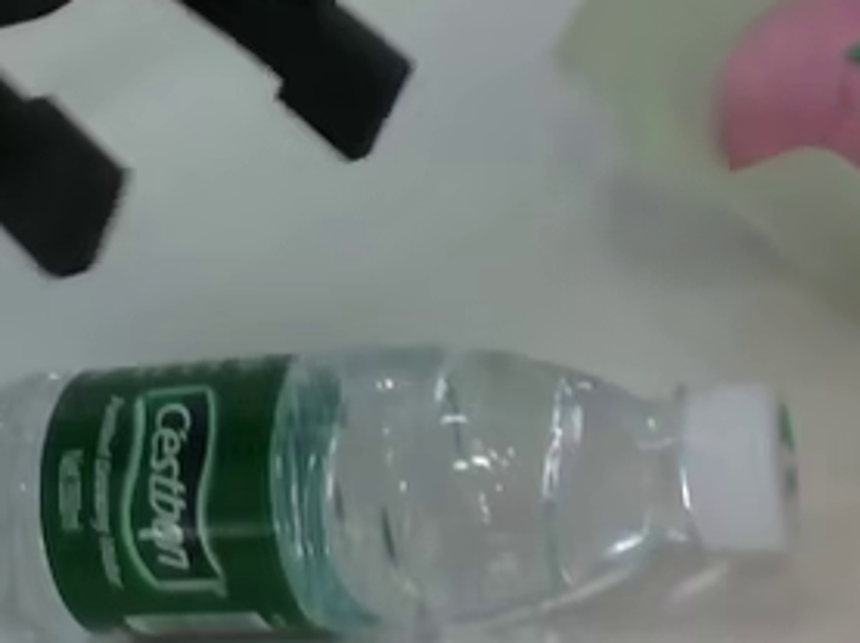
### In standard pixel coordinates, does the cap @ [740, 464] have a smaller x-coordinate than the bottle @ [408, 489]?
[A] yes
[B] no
[B] no

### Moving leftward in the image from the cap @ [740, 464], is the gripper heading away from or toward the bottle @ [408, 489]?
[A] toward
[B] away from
[A] toward

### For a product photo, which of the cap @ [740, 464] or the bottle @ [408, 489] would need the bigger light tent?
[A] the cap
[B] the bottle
[B] the bottle

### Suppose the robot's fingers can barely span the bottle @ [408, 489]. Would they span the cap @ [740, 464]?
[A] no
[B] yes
[B] yes

